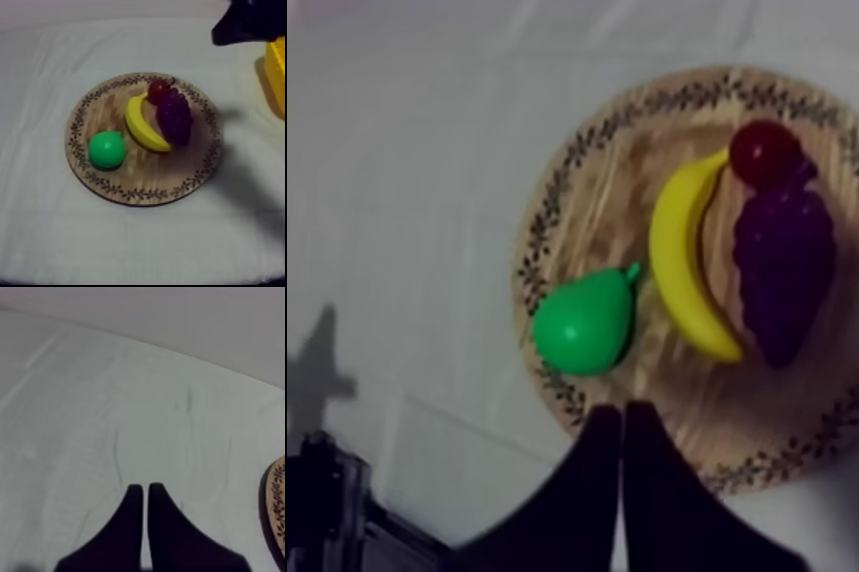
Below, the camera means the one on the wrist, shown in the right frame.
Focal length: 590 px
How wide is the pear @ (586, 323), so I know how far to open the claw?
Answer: 6.9 centimeters
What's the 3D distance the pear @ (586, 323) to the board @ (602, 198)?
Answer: 11.4 centimeters
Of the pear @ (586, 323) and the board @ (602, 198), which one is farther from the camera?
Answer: The board
